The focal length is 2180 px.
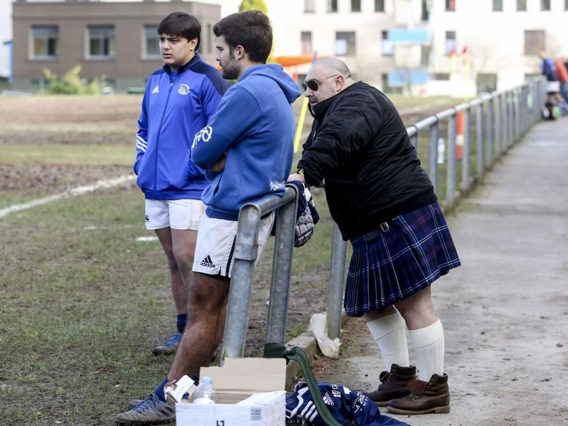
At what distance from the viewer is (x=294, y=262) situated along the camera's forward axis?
1753cm

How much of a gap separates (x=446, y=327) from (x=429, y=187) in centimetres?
398

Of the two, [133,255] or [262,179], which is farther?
[133,255]

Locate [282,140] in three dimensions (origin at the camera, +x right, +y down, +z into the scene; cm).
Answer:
(-1, -30, 895)

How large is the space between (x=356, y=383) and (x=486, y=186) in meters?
18.1

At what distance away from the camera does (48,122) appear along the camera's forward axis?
5415cm

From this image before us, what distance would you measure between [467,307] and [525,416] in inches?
191

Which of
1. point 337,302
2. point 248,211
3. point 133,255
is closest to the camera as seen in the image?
point 248,211

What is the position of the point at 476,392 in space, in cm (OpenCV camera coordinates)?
(94, 88, 1066)

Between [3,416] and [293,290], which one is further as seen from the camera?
[293,290]

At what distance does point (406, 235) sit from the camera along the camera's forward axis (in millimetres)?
9545

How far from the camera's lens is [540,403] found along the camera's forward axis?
10.2 metres

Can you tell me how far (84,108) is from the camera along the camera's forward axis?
6765cm

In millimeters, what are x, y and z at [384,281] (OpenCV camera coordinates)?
(445, 301, 9608)

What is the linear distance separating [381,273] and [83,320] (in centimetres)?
402

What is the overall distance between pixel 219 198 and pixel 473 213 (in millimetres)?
15101

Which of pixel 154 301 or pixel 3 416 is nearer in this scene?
pixel 3 416

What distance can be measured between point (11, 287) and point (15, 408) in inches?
217

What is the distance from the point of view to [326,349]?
39.4 ft

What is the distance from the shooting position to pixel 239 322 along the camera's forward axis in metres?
8.03

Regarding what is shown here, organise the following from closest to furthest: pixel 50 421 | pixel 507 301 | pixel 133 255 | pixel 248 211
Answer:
1. pixel 248 211
2. pixel 50 421
3. pixel 507 301
4. pixel 133 255

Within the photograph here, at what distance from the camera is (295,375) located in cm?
1105

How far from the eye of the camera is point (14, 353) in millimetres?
11600
